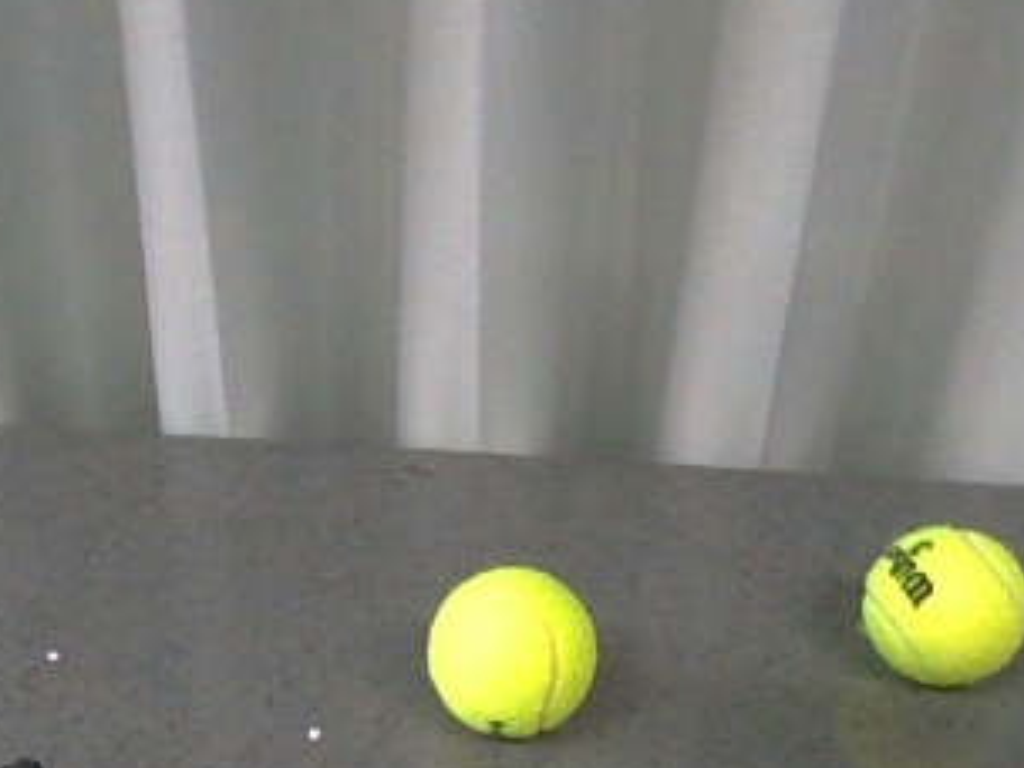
### Before I do anything, I need to know how wide the tennis ball located at (x=510, y=651) is. [inches]
2.6 in

